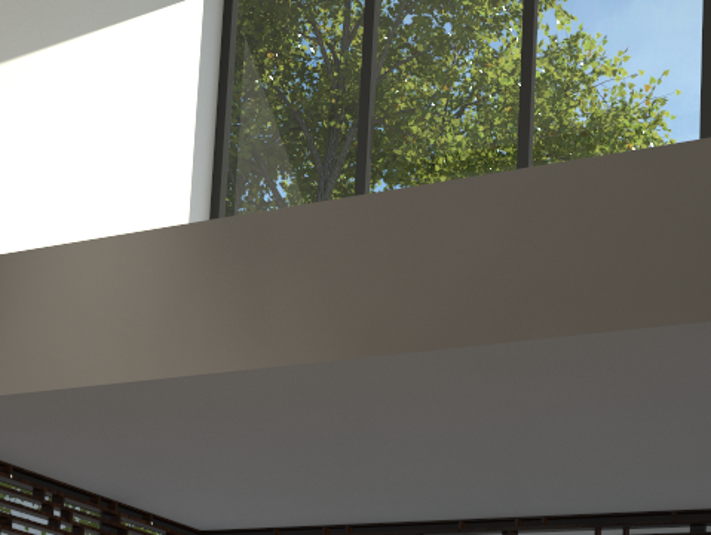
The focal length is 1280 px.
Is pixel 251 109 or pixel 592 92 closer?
pixel 592 92

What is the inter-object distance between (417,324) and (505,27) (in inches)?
134

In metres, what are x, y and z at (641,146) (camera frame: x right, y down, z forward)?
(1.32, -0.53, 6.29)

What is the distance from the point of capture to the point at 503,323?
3.65 metres

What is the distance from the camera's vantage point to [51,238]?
6.01 meters

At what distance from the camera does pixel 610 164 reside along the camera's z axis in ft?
12.1

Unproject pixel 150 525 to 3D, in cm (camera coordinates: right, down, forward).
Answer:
(-100, 121, 613)

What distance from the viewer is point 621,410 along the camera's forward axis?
416 cm

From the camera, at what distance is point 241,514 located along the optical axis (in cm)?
608

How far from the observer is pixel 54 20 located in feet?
20.7

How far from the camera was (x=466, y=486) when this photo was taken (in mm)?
5275

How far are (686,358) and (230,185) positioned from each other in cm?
403

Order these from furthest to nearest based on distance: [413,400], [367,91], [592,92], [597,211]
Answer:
[367,91]
[592,92]
[413,400]
[597,211]

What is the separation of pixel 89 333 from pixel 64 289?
20 centimetres

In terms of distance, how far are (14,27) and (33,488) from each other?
6.49ft

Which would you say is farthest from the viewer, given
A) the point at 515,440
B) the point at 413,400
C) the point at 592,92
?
the point at 592,92

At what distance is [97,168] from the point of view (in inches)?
252

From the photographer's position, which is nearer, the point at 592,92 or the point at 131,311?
the point at 131,311

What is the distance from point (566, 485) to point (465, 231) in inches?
68.2

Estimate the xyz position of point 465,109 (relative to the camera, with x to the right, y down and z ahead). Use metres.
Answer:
(0.54, -0.74, 6.79)

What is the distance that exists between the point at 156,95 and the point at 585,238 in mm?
3784

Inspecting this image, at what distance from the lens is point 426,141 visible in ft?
22.4

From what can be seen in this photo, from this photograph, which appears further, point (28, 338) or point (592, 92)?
point (592, 92)
